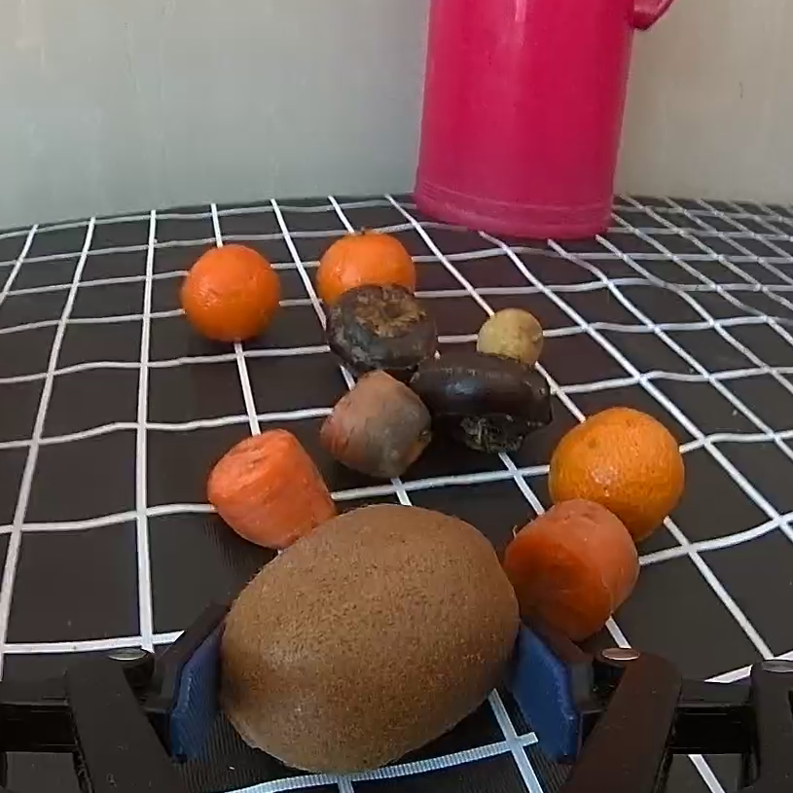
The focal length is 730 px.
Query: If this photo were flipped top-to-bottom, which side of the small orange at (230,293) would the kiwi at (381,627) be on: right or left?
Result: right
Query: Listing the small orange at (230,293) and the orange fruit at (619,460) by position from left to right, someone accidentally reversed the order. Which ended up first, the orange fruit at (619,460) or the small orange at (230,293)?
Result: the orange fruit
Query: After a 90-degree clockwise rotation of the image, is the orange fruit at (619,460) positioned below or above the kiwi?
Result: below
